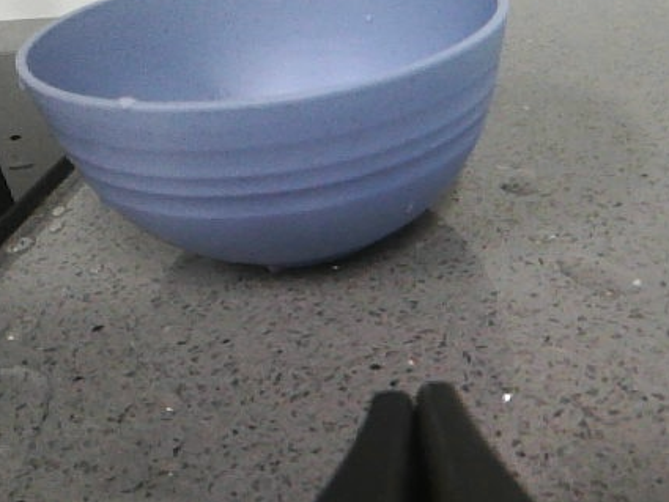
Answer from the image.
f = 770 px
- end effector centering move for the light-blue ribbed bowl at x=273, y=110: Left by 1.3 inches and up by 1.4 inches
- end effector to the light-blue ribbed bowl at x=273, y=110 axial: 3.1 inches
